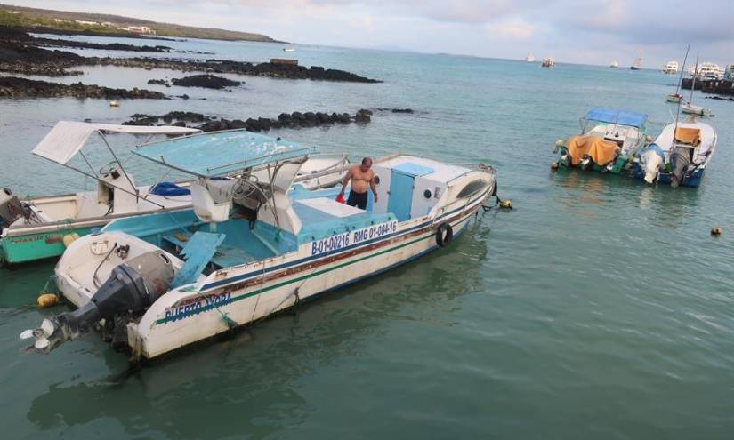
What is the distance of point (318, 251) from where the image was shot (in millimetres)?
10195

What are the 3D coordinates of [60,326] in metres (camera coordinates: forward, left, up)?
(7.24, 4.38, -1.52)

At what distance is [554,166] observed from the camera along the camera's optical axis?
26500 mm

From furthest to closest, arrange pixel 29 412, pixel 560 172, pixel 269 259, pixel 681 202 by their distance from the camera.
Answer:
pixel 560 172 → pixel 681 202 → pixel 269 259 → pixel 29 412

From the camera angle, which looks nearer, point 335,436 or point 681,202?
point 335,436

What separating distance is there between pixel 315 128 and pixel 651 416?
99.2 feet

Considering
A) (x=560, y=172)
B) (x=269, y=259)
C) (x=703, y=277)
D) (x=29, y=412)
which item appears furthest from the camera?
(x=560, y=172)

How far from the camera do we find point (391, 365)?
8.96 meters

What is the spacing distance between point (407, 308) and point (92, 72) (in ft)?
196

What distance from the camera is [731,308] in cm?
1203

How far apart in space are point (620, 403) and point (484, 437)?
2670mm

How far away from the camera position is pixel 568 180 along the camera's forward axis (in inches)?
977

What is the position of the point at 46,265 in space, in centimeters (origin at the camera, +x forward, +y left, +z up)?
(1161, 732, -104)

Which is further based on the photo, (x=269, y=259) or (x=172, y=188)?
(x=172, y=188)

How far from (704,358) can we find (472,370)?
4.78 metres

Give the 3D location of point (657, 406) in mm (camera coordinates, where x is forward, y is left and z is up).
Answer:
(8383, -4803, -3084)

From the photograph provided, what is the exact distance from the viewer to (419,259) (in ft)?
44.3

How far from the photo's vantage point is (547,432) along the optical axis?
761cm

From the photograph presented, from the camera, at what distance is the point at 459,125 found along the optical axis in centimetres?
3997

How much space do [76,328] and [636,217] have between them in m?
18.8

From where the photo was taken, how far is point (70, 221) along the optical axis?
455 inches

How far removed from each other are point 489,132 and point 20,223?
3202 cm

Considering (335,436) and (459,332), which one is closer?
(335,436)
